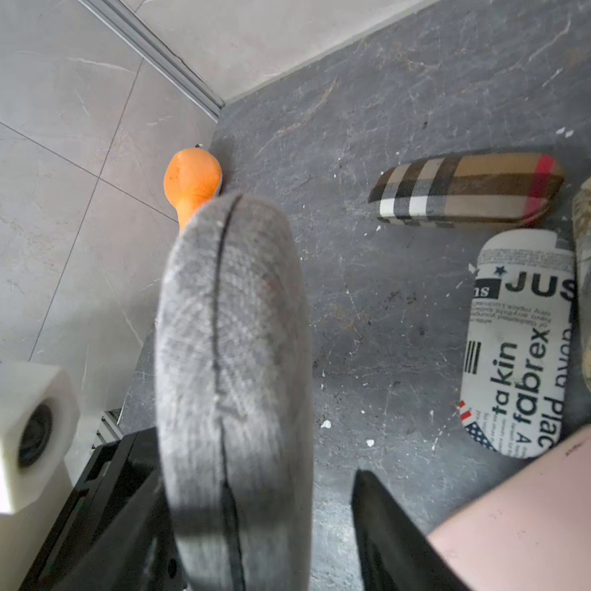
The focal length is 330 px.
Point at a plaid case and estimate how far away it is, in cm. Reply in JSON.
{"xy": [493, 189], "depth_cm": 27.6}
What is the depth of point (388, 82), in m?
0.436
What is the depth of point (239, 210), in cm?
7.7
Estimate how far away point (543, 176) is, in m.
0.258
